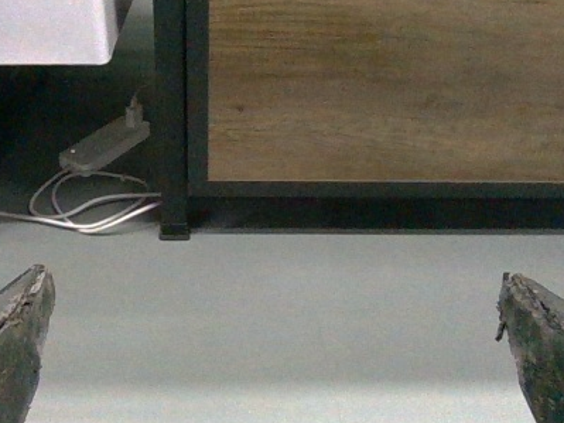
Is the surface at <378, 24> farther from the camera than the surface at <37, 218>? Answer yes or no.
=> No
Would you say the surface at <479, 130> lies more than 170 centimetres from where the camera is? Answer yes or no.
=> No
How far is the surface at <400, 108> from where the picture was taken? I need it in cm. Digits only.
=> 80.7
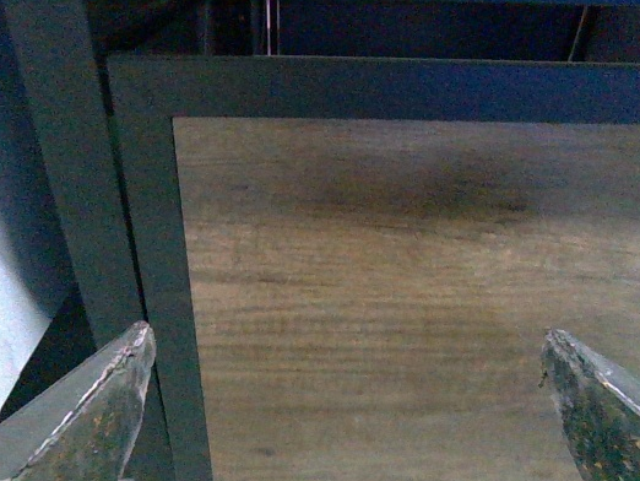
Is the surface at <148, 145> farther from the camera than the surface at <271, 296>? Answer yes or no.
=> No
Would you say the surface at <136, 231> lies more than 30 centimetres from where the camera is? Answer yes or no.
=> No
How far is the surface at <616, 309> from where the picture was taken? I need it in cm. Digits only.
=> 30.3
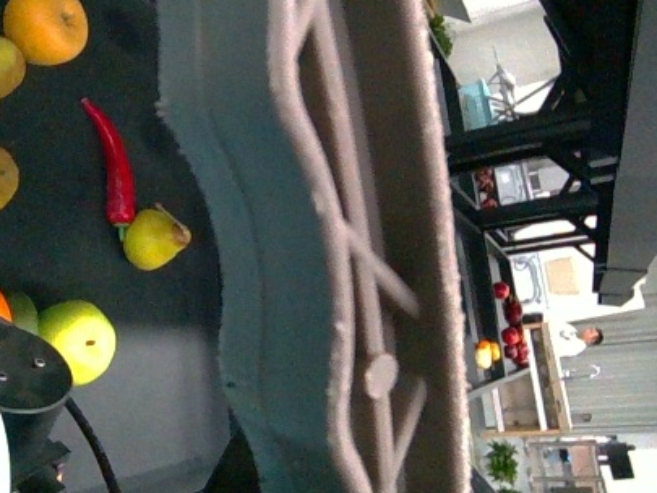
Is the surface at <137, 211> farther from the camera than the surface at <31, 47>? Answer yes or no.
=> Yes
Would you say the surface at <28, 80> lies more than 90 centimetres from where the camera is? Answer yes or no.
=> No
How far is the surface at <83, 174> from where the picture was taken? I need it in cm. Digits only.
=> 68.6
